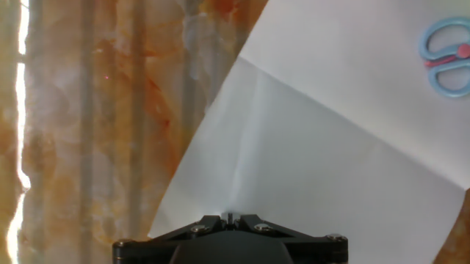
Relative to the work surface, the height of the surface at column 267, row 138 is 0mm.
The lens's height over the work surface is 260mm.
